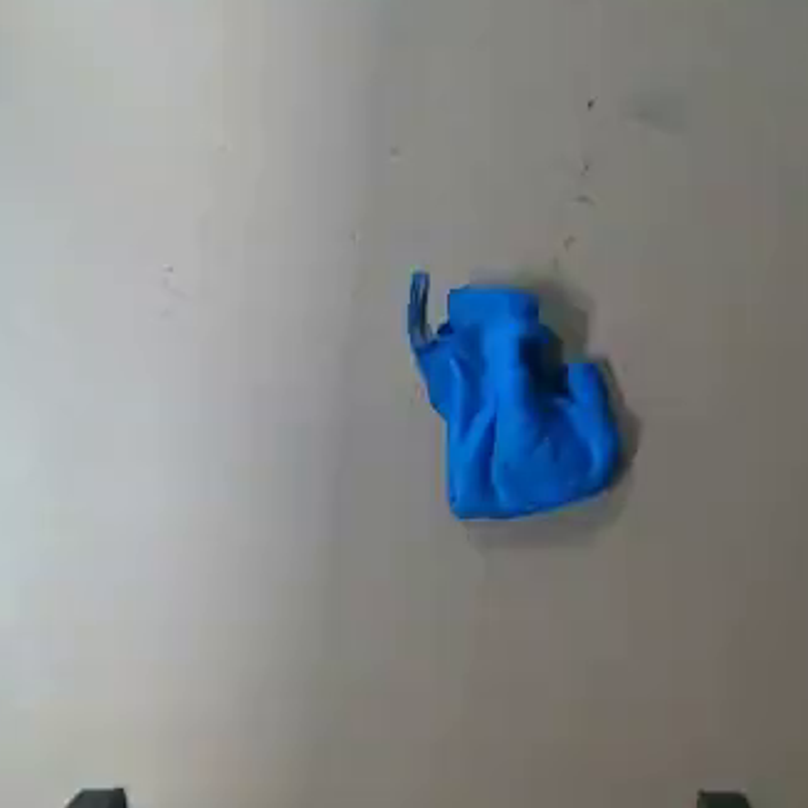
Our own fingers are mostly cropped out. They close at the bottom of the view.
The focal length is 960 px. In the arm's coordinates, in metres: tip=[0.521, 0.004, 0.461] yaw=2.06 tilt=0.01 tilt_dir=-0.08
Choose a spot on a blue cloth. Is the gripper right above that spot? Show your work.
Blue cloth: pixel (532, 431)
Where the gripper would land: (466, 466)
Gap right in the image ~ 0.040 m
Gap up in the image ~ 0.022 m
Image right, in the arm's axes = (cos(yaw), sin(yaw)) = (cos(2.06), sin(2.06)) = (-0.470, 0.883)
Image up, in the arm's axes = (-sin(yaw), cos(yaw)) = (-0.883, -0.470)
Move = gap right * image right + gap up * image up = 0.040 * (-0.470, 0.883) + 0.022 * (-0.883, -0.470) = (-0.038, 0.025) m
Target = tip + move = (0.521, 0.004) + (-0.038, 0.025) = (0.483, 0.029) m
Length of the move = sqrt((-0.038)**2 + 0.025**2) = 0.045 m
Lined up (within 0.02 m)? 0.045 >= 0.02, so no
